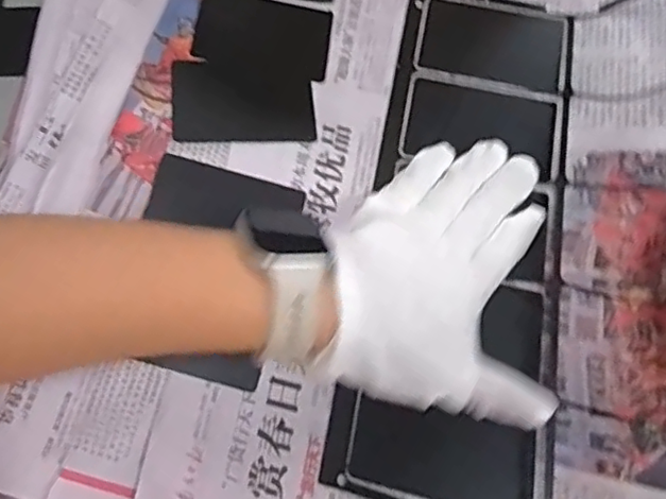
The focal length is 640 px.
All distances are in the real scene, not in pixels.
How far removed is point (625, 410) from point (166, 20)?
32.6 centimetres

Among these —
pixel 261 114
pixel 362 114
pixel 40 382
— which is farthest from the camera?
pixel 261 114

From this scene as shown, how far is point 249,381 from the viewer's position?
33.9 cm

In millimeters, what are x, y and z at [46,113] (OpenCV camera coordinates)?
(-167, -79, 344)

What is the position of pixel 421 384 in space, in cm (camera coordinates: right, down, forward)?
(3.7, 5.9, 31.6)

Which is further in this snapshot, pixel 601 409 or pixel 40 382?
pixel 601 409

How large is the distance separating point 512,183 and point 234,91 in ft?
0.793

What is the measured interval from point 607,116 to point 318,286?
0.220 m

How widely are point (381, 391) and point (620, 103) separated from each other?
8.77 inches

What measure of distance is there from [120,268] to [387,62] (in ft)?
0.731

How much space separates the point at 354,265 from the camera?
301 mm

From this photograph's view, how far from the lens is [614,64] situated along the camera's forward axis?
0.400 metres

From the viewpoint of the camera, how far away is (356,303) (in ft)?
0.970

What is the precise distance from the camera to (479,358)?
336 millimetres

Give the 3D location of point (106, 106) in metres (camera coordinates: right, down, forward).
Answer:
(-0.131, -0.082, 0.346)

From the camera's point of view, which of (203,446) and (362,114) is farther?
(362,114)

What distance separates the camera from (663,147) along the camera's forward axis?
0.374 m

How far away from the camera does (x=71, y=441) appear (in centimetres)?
31.2

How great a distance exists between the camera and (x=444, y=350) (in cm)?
32.5

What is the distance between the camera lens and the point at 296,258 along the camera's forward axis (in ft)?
0.903

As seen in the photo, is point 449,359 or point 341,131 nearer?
point 449,359

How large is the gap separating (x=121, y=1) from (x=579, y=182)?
292mm

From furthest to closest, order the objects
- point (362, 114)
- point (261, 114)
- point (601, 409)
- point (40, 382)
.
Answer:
point (261, 114) > point (362, 114) > point (601, 409) > point (40, 382)
